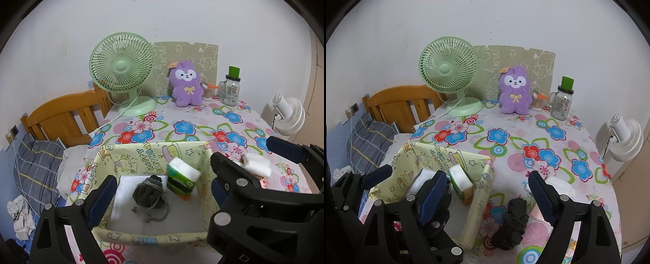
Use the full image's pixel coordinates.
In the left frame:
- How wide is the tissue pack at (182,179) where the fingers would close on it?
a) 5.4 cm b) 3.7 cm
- a
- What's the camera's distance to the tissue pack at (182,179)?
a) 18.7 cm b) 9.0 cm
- a
